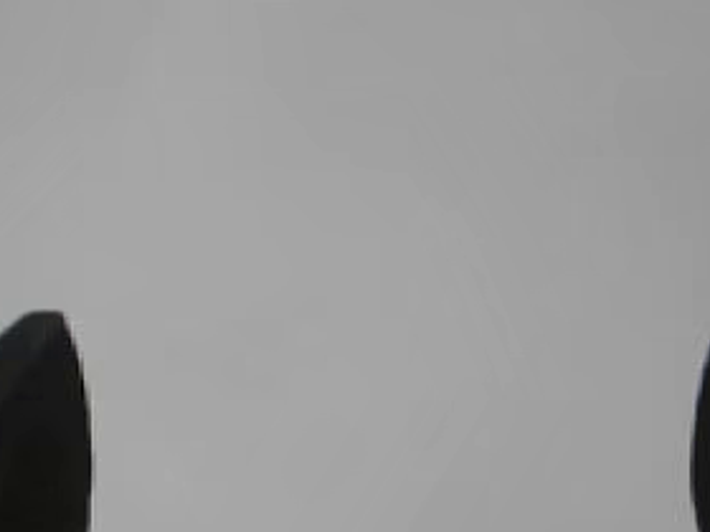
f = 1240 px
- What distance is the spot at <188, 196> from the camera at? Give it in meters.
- roughly 0.405 meters
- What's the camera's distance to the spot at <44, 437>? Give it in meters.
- roughly 0.108 meters
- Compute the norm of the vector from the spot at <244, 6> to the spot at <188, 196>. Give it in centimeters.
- roughly 8.9 centimeters
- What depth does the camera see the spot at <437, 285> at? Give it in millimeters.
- roughly 384 millimeters
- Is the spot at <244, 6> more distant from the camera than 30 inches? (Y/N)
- N
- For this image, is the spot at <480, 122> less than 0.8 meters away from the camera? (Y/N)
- Y
